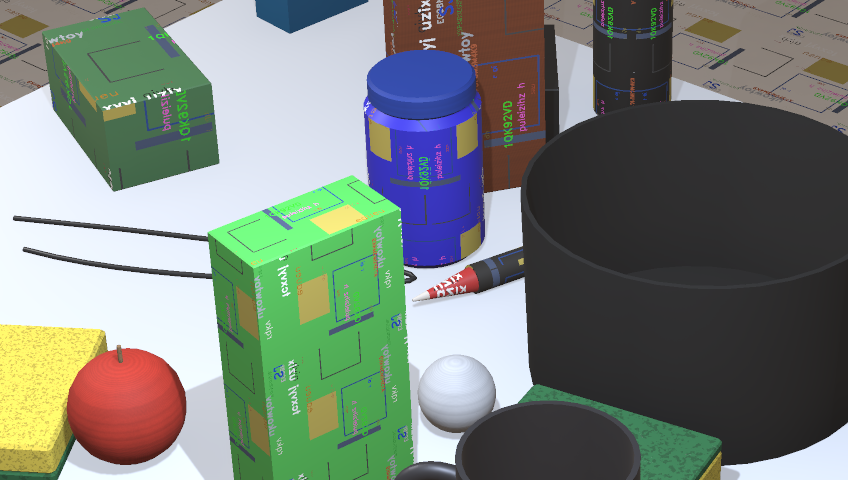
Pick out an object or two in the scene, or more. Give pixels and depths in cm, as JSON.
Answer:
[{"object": "jar", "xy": [428, 152], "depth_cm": 131.0}, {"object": "box", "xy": [131, 98], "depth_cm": 143.2}]

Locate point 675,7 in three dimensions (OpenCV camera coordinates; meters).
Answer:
(0.372, -0.344, 3.287)

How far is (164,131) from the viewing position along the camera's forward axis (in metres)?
1.449

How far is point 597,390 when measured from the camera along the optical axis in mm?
1185

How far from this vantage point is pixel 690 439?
115.0 cm

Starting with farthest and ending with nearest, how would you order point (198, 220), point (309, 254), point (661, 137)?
point (198, 220), point (661, 137), point (309, 254)

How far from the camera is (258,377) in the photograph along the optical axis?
1.070m

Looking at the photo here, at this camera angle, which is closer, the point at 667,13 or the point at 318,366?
the point at 318,366

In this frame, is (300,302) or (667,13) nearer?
(300,302)

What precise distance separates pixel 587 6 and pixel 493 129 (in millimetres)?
1922

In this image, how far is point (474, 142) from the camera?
52.23 inches

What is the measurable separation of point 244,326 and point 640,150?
0.331 meters

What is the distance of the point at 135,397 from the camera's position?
1172mm

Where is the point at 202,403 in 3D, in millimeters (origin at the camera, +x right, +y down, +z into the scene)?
(-125, 92, 1251)

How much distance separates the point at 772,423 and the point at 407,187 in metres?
0.277

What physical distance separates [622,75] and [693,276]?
0.639ft

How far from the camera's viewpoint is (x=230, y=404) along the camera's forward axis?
43.69 inches

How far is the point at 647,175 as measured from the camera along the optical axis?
1.309 m
